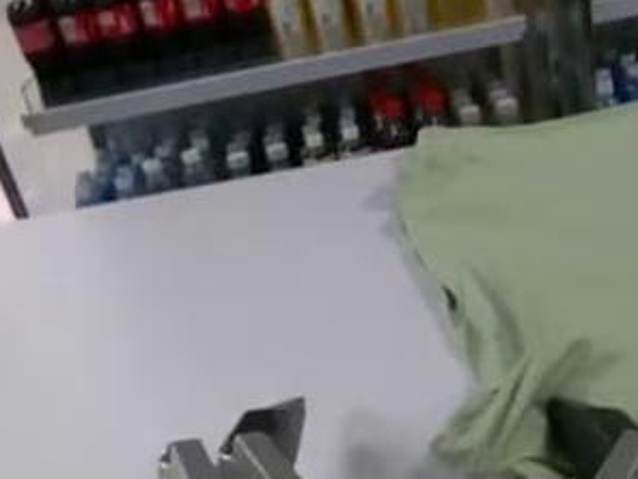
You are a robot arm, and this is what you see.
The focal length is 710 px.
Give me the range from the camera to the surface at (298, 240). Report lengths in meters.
0.393 meters.
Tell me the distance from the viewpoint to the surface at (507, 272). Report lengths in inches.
12.4 inches.
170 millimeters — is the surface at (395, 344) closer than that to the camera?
No.
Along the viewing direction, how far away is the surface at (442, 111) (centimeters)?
127.4 centimeters.
